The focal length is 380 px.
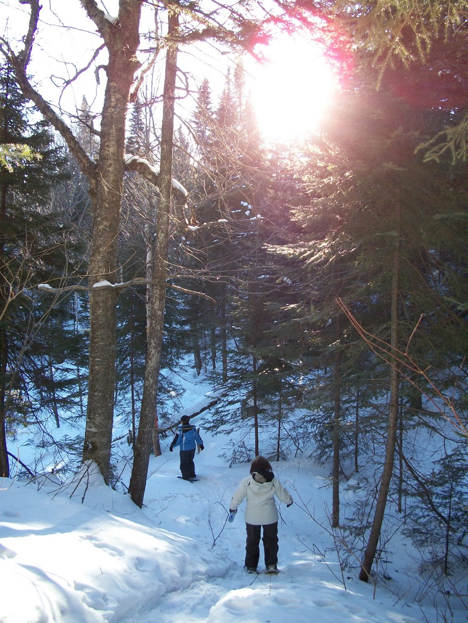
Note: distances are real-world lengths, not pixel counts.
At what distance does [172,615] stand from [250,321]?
30.2ft

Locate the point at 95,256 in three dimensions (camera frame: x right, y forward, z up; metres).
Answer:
(-2.21, 6.07, 0.87)

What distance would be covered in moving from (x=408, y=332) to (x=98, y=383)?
4.74m

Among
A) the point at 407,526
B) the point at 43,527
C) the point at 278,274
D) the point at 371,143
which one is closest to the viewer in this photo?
the point at 43,527

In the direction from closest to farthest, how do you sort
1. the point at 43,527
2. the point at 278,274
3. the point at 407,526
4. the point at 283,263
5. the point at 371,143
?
1. the point at 43,527
2. the point at 371,143
3. the point at 407,526
4. the point at 278,274
5. the point at 283,263

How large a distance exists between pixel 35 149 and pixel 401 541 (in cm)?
1098

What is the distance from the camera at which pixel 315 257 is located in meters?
6.52

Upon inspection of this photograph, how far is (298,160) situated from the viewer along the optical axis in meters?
6.39

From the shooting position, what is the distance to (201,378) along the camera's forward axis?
78.5ft

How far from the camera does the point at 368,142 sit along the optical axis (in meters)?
5.08

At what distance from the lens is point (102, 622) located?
295 cm

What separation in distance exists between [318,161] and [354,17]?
173cm

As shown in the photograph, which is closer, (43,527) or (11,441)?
(43,527)

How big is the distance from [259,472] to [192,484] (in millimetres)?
5070

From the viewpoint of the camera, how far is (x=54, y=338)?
8953 mm

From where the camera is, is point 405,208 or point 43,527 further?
point 405,208

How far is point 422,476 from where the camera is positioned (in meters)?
5.87

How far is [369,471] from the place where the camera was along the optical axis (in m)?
10.7

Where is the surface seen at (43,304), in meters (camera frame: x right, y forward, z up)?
(-4.64, 9.27, 0.17)

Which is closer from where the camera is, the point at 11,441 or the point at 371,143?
the point at 371,143

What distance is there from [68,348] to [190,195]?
15.2 ft

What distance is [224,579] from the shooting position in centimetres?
476

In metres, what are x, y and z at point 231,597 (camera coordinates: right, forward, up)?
(-0.02, 3.54, -2.66)
